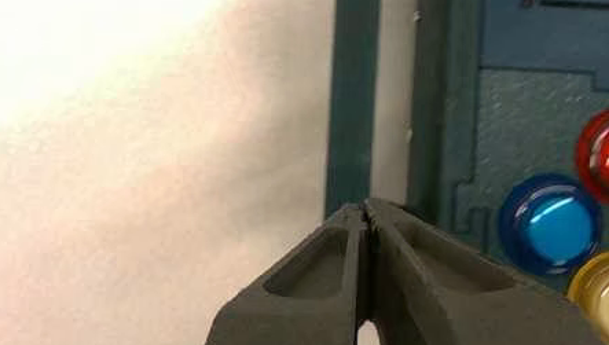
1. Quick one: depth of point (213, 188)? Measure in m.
About 0.280m
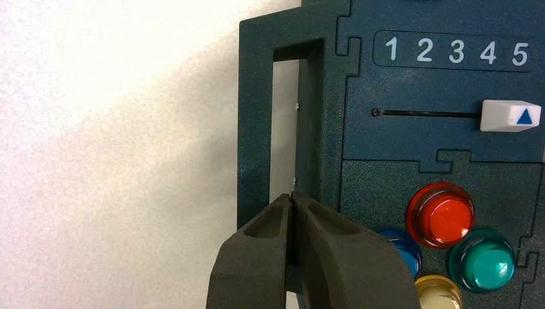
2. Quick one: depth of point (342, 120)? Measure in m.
About 0.113m
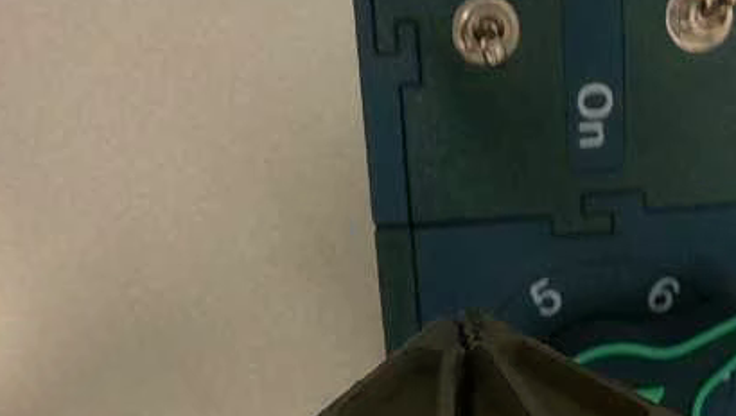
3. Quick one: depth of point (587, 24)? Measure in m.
About 0.189m
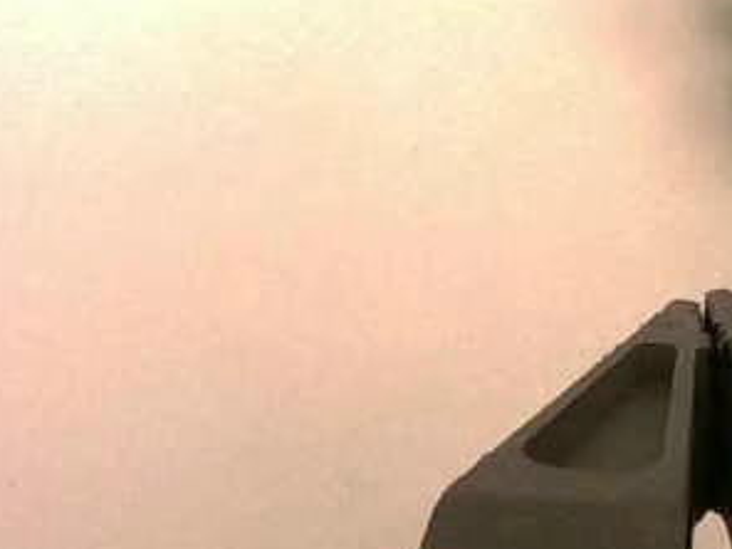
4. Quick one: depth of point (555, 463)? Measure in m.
About 0.090m
